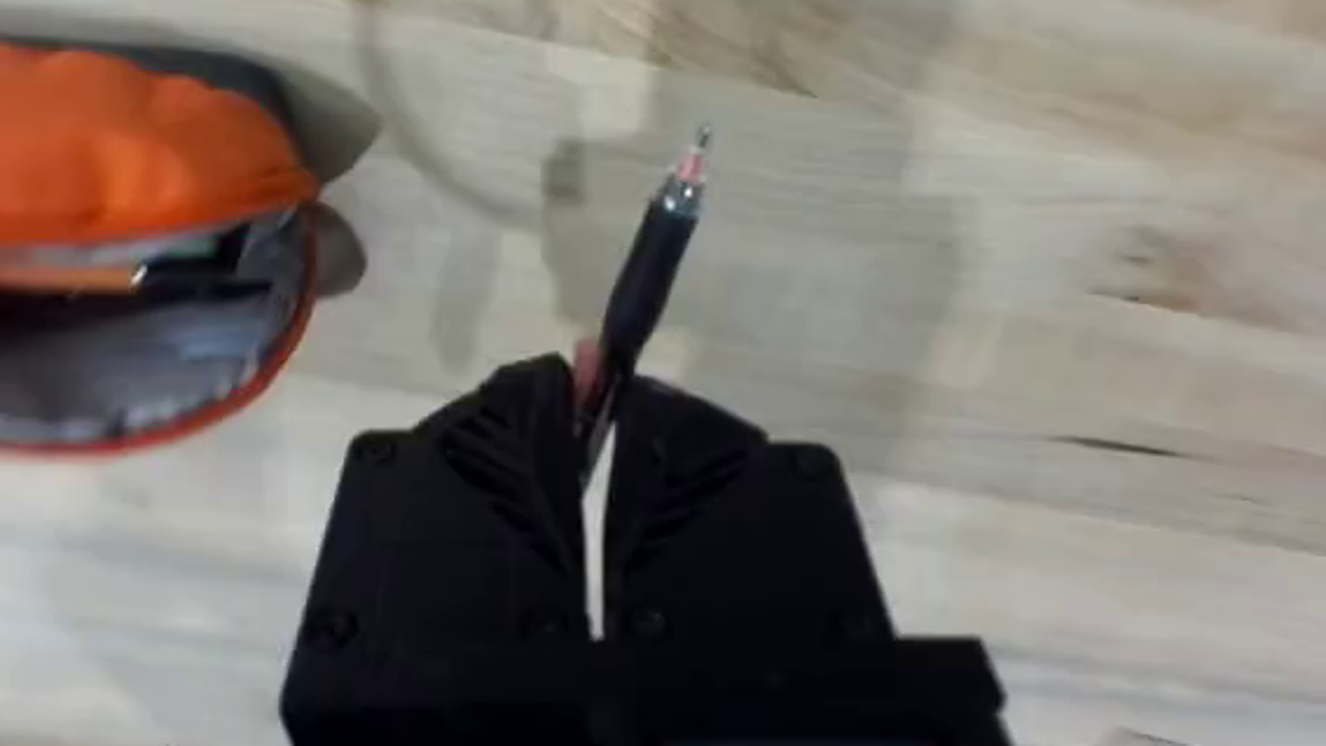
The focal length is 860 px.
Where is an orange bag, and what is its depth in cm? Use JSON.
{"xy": [76, 185], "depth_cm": 19.6}
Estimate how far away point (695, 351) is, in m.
0.311
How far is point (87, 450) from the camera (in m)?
0.222
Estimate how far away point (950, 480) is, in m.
0.337
